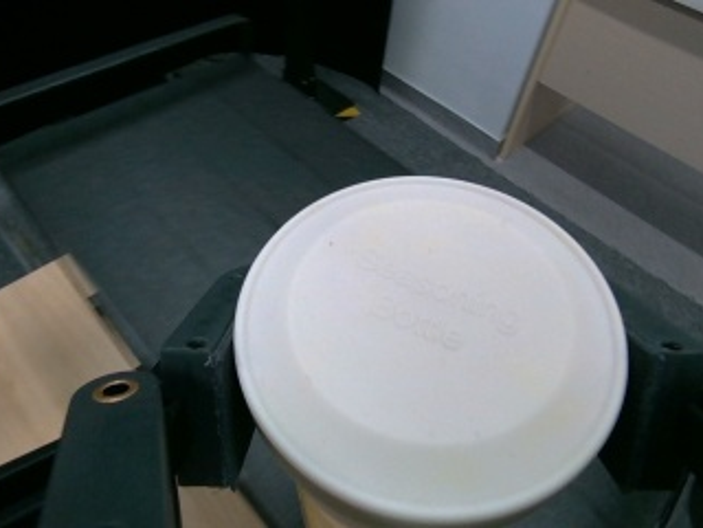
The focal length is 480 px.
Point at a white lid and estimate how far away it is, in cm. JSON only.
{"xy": [431, 337], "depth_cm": 7.5}
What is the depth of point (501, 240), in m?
0.086
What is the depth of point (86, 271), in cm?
52.5
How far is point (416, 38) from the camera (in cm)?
199.6
